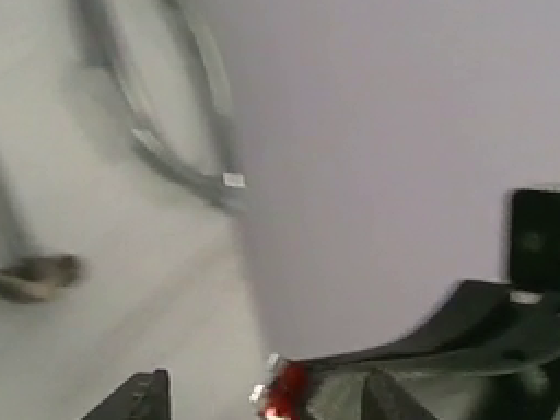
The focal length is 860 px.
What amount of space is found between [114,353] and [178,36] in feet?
1.37

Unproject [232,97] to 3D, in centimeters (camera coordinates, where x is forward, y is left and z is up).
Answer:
(89.0, 4.9, 11.4)

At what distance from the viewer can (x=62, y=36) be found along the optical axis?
62.4 cm

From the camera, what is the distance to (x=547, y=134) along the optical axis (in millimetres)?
774

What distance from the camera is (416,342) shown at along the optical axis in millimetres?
280

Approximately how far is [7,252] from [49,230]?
0.05 meters

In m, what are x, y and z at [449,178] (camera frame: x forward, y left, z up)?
(0.803, -0.157, 0.028)

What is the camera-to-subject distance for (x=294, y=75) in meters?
0.87

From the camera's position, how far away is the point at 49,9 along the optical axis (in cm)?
62.0

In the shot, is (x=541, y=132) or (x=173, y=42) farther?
(x=173, y=42)

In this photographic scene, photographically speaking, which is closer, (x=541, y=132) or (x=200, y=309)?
(x=200, y=309)

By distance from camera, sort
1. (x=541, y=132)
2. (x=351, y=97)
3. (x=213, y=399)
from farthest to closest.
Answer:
(x=351, y=97) → (x=541, y=132) → (x=213, y=399)

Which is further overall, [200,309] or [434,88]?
[434,88]

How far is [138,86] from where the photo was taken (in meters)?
0.73

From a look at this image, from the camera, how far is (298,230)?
85.2 centimetres

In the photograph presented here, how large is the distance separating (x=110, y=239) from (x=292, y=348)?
307 mm

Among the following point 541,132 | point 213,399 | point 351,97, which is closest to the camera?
point 213,399

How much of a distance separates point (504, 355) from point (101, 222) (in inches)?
14.76

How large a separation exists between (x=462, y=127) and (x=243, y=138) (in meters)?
0.22

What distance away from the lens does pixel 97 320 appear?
0.53 metres

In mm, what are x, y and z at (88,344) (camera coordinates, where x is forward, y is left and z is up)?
(516, 117, -82)

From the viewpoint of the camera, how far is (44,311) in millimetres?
485

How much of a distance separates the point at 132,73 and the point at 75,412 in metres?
0.33
